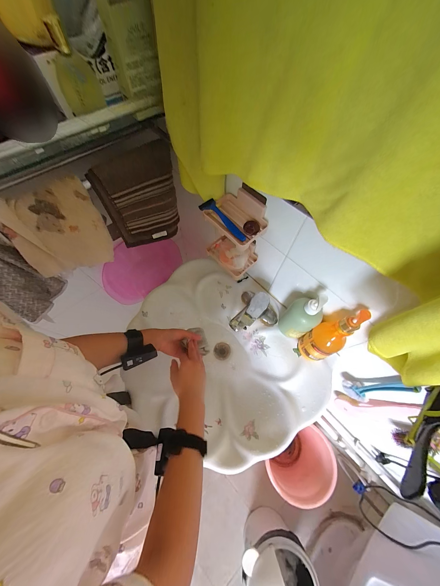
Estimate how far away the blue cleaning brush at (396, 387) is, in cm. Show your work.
Opposite edges: (342, 387), (421, 390)
Real size parallel to the image plane ~ 19.0 cm
Size in the image = sqrt((421 - 342)**2 + (390 - 387)**2) = 79 px
Focal length ~ 200 px
Depth = focal length * real size / size in the image = 200 * 19.0 / 79 = 48.1 cm
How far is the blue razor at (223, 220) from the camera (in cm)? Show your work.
Opposite edges: (202, 203), (247, 239)
Real size parallel to the image plane ~ 12.5 cm
Size in the image = sqrt((247 - 202)**2 + (239 - 203)**2) = 58 px
Depth = focal length * real size / size in the image = 200 * 12.5 / 58 = 43.1 cm
